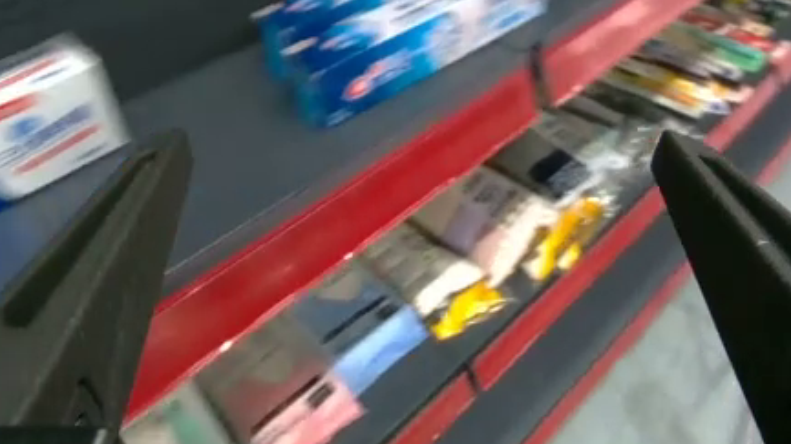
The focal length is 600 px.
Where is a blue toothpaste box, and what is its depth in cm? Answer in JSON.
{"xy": [368, 327], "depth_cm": 68.3}
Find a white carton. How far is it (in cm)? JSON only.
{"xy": [30, 108], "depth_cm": 30.7}
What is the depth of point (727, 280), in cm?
9.9
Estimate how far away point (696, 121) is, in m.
1.002
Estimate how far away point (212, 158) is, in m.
0.341
